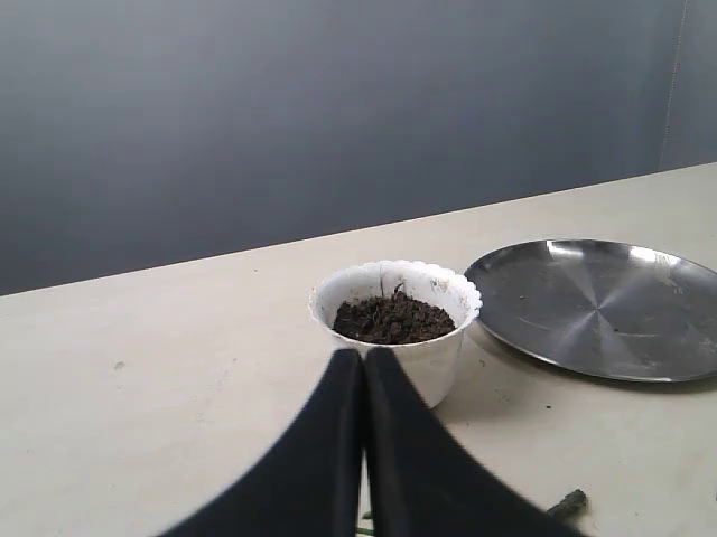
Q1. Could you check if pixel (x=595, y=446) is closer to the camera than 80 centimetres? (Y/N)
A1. Y

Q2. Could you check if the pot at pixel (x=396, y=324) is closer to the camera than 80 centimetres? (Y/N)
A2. Y

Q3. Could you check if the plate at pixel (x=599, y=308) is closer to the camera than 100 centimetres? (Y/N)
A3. Y

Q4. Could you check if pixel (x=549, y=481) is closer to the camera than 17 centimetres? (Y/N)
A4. N

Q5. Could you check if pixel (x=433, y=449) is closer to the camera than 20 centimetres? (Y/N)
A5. Y

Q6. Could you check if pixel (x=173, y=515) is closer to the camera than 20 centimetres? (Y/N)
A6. N

